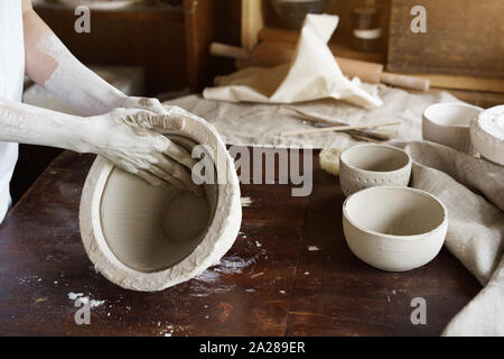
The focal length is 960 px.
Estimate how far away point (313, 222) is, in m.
1.393
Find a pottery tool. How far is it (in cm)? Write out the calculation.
Position in the image: (344, 64)
Edge pixels: (210, 46), (429, 84)
Size in the image = √((429 - 210)² + (84 - 46)²) = 222 px
True size ≈ 46.9 cm
Depth = focal length · true size / size in the image = 960 · 46.9 / 222 = 202.8 cm
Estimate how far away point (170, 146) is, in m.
1.276
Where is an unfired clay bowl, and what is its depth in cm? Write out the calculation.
Position in the image: (160, 220)
Edge pixels: (89, 256), (236, 180)
Size in the image = √((236 - 89)² + (256 - 180)²) = 165 px
True size ≈ 22.1 cm
Depth = focal length · true size / size in the image = 960 · 22.1 / 165 = 128.6 cm
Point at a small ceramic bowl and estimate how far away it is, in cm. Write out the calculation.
Position in the image: (394, 227)
Edge pixels: (343, 221), (446, 231)
Size in the image = √((446 - 343)² + (231 - 221)²) = 103 px
True size ≈ 14.0 cm
Depth = focal length · true size / size in the image = 960 · 14.0 / 103 = 130.5 cm
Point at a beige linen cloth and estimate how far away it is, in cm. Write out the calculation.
Position in the image: (297, 74)
Edge pixels: (203, 92), (357, 79)
Size in the image = √((357 - 203)² + (92 - 79)²) = 155 px
True size ≈ 30.3 cm
Depth = focal length · true size / size in the image = 960 · 30.3 / 155 = 187.7 cm
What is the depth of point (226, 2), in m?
2.308
